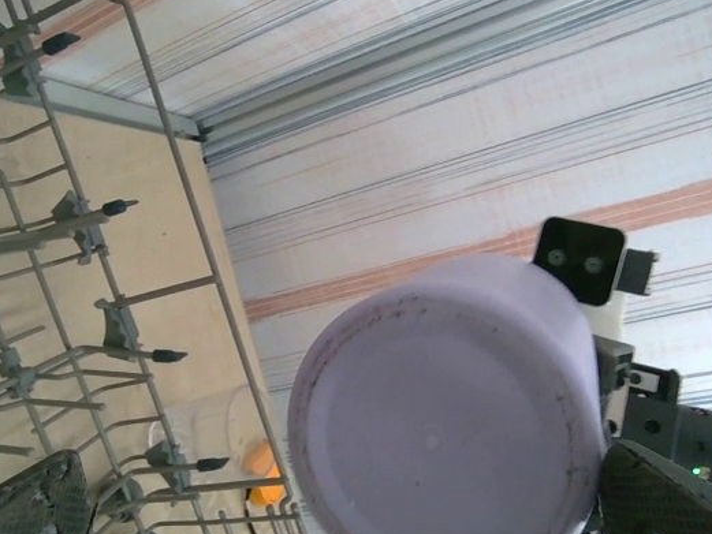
Q: Farther one, pixel (530, 448) or pixel (231, 473)? Tell me briefly.
A: Comparing how far pixel (530, 448) and pixel (231, 473) are from the camera, the farther is pixel (231, 473).
Q: pixel (164, 508) or pixel (280, 197) nearer to camera
Tell me briefly.
A: Of pixel (164, 508) and pixel (280, 197), the one in front from the camera's view is pixel (164, 508).
Q: Any idea how far pixel (530, 448) is from pixel (231, 473) in millimeters? Tell me briefly.
A: Pixel (530, 448) and pixel (231, 473) sit about 431 millimetres from each other.
